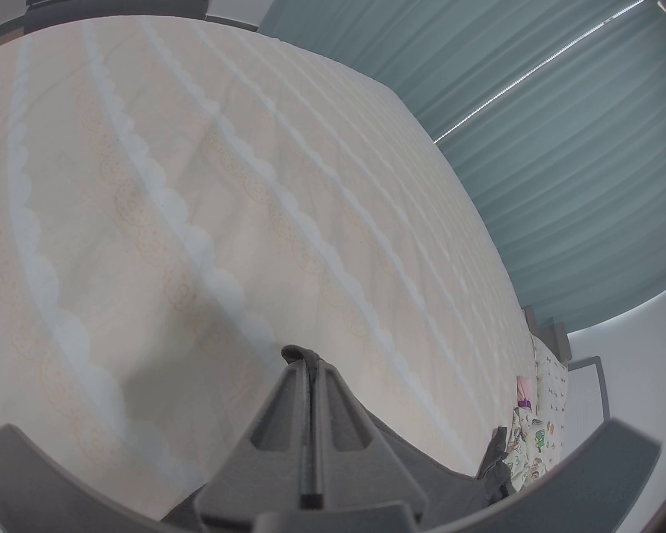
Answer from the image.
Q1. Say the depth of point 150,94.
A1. Roughly 4.3 inches

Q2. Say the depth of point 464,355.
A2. Roughly 11.0 inches

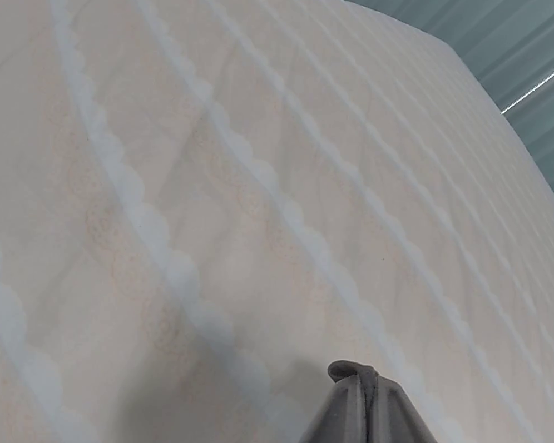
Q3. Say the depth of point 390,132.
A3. Roughly 11.8 inches

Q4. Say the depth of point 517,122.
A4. Roughly 36.9 inches

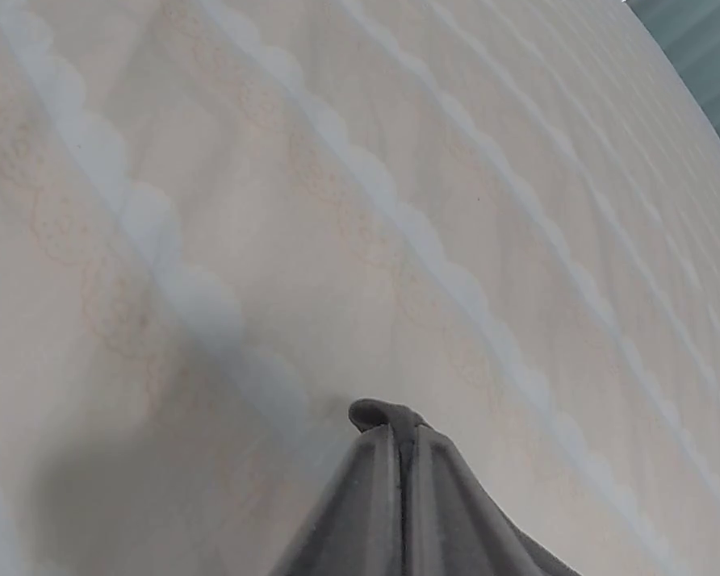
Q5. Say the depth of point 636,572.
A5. Roughly 6.7 inches

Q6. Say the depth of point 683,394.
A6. Roughly 9.4 inches

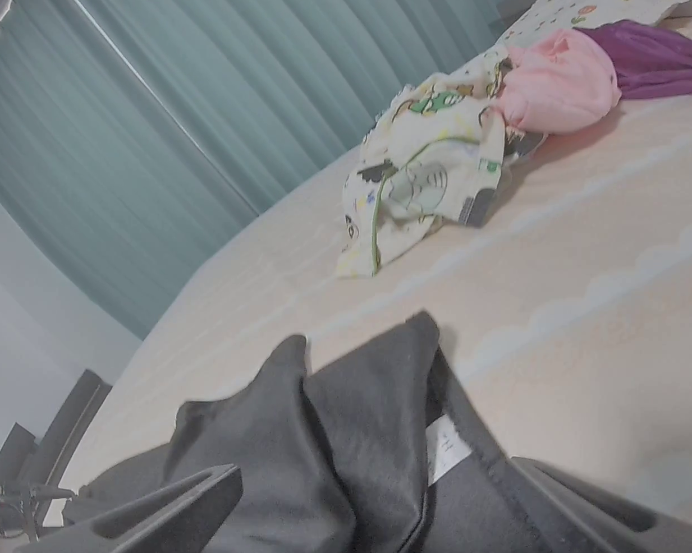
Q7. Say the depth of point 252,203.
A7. Roughly 62.7 inches

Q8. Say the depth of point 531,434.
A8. Roughly 3.1 inches

